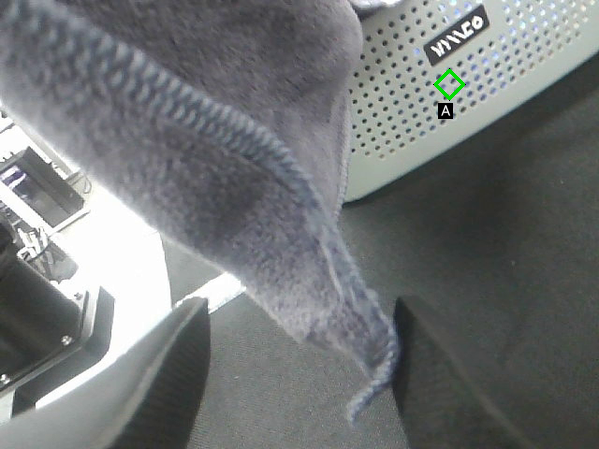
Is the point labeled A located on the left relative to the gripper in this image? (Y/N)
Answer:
N
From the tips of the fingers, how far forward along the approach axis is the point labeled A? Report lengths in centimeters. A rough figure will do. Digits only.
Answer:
31
